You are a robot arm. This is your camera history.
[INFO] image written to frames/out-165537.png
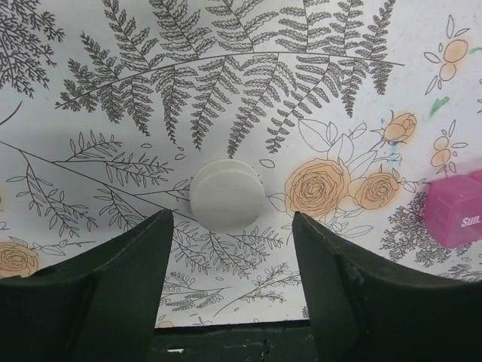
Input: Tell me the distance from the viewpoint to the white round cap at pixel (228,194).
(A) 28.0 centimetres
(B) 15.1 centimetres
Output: B
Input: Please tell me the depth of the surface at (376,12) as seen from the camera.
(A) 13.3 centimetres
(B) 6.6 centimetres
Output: A
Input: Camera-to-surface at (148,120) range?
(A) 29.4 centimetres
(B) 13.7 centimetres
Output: B
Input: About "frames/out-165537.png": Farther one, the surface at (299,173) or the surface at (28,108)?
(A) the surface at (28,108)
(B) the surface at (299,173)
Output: B
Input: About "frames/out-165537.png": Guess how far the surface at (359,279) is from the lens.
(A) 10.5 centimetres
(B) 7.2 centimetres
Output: B
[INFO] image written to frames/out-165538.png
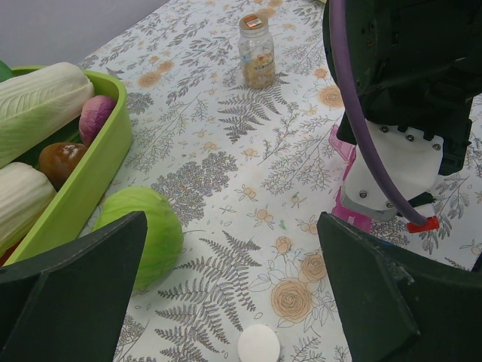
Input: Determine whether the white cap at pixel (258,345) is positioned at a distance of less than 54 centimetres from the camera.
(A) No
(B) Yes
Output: B
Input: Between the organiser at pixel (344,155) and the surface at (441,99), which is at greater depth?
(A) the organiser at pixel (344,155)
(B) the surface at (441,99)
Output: A
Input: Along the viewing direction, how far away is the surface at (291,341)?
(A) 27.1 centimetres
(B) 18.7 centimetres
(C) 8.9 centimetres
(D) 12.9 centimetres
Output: A
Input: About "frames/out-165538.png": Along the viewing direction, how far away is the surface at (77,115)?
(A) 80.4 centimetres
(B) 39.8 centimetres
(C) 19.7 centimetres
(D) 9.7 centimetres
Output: B
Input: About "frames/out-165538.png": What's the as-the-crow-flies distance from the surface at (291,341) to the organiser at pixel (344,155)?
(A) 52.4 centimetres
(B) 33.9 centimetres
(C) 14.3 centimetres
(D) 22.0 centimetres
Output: D
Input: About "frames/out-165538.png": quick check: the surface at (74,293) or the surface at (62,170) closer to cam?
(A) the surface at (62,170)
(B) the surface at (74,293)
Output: B
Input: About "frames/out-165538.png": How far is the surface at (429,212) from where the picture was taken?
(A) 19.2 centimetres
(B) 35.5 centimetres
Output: A
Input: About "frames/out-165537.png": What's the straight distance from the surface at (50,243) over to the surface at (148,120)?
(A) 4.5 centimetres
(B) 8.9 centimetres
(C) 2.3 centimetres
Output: B
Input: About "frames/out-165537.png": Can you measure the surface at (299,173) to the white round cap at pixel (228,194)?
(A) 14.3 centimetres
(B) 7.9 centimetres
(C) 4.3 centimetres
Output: C
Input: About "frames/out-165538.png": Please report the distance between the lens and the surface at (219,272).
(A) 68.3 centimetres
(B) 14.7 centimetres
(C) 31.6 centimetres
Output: C
